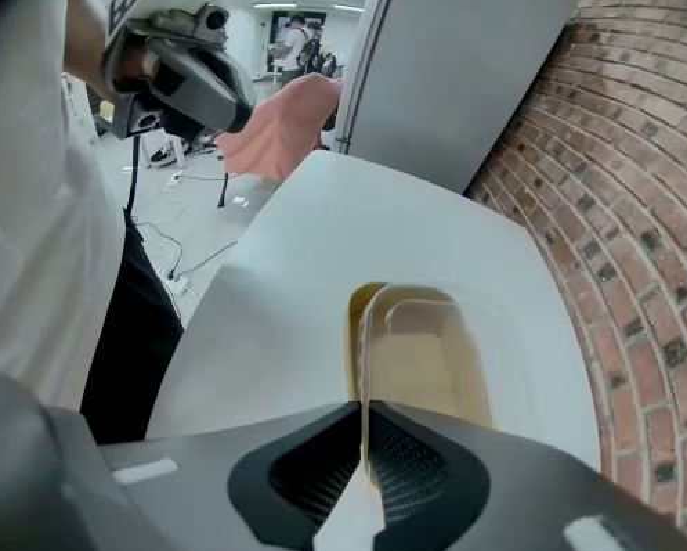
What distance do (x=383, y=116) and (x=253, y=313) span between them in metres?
0.72

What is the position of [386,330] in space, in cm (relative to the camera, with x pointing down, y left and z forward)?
(5.0, -3.9, 18.3)

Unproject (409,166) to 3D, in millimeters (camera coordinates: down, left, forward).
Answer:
(-414, -239, 726)

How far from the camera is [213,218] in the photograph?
51.78 inches

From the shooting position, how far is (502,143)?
62.2cm

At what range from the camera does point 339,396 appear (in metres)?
0.16

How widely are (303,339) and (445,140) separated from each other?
79.3 cm

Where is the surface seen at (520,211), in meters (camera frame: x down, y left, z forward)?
(-0.212, -0.528, 0.499)

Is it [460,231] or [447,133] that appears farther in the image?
[447,133]

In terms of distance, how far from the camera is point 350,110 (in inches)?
23.66

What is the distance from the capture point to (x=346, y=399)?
16.4 centimetres

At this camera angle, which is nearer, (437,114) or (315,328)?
(315,328)

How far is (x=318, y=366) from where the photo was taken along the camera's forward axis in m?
0.18

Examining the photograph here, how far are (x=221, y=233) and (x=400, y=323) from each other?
1.37 meters

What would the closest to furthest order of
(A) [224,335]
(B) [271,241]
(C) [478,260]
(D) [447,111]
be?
(A) [224,335], (B) [271,241], (C) [478,260], (D) [447,111]

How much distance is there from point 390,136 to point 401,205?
1.501ft

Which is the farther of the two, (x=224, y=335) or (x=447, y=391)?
(x=224, y=335)

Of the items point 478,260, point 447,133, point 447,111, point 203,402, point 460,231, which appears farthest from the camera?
point 447,133

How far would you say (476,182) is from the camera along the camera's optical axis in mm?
774

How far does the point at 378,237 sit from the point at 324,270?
0.336 feet

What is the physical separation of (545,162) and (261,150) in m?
1.23

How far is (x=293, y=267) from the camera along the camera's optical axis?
0.24 meters

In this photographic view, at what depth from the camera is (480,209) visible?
17.44 inches
